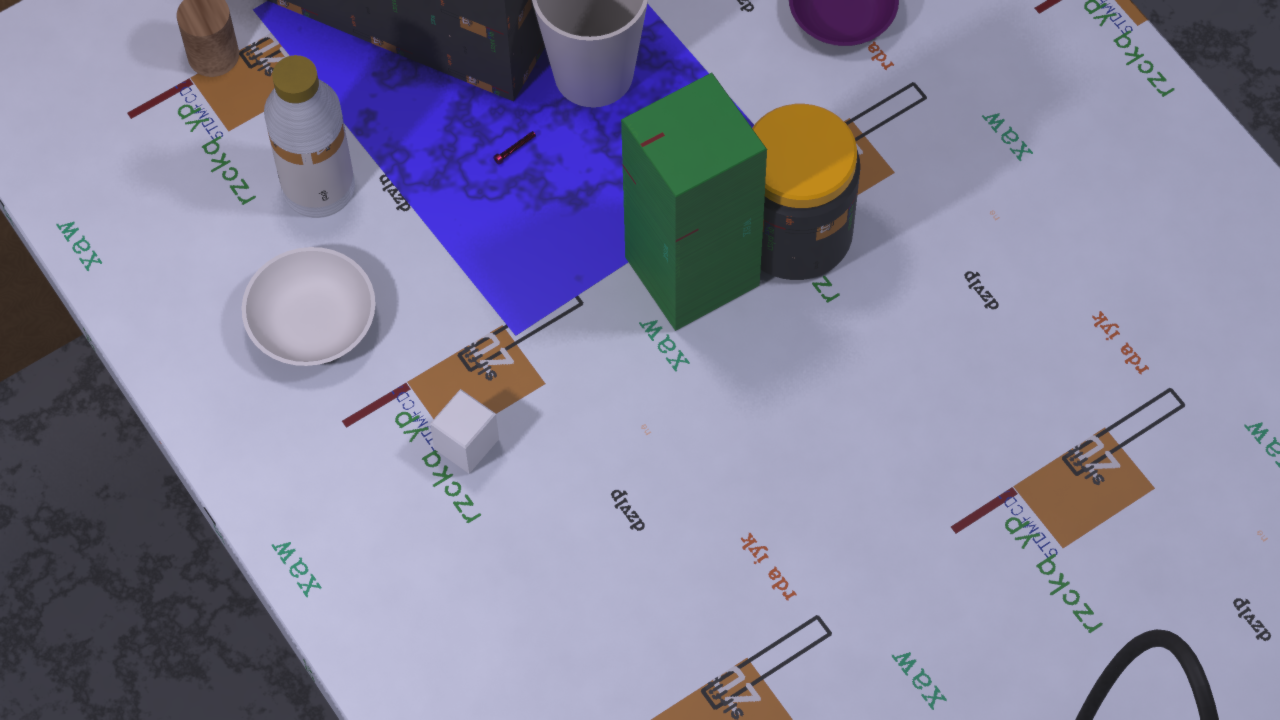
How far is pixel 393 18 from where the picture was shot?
2.136 metres

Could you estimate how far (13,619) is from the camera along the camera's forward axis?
2.947 m

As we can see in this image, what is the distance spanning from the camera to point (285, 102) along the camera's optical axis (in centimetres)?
200.7

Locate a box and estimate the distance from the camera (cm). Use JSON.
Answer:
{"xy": [693, 200], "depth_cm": 192.4}

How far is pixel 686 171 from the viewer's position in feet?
6.282

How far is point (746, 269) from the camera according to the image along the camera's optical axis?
6.748ft

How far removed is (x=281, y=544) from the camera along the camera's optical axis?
200.8 cm

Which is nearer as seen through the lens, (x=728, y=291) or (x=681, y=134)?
(x=681, y=134)

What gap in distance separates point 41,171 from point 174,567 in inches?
35.40

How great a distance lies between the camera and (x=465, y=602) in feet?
6.524

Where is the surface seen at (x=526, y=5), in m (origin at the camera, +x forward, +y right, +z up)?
(2.094, -0.080, 0.249)

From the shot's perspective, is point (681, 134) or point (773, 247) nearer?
point (681, 134)

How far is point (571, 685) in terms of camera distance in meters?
1.962

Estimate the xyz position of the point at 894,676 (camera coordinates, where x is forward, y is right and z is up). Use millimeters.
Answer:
(1962, 167, -208)

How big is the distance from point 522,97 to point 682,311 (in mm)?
222

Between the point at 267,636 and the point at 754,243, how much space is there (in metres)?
1.070

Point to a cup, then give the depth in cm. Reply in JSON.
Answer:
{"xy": [595, 58], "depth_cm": 208.2}

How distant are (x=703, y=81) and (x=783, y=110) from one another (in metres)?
0.095

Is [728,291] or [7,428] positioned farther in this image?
[7,428]
